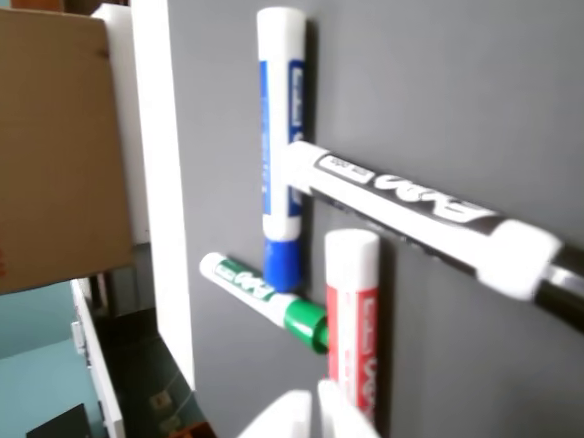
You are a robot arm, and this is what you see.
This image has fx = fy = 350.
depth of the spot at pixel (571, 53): 0.071 m
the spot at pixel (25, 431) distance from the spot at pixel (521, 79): 3.185 m
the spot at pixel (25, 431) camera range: 2.255 m
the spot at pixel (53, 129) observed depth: 0.518 m
